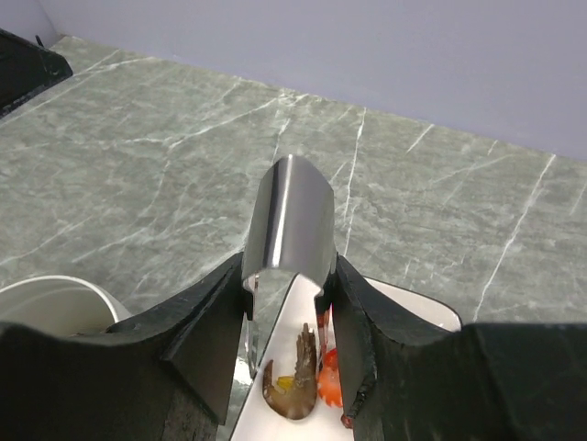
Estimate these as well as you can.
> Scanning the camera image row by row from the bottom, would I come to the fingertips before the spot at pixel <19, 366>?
No.
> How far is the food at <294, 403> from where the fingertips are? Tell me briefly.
The Euclidean distance from the gripper fingertips to the food at <294, 403> is 18.8 centimetres.
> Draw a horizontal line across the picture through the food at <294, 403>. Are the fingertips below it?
No.
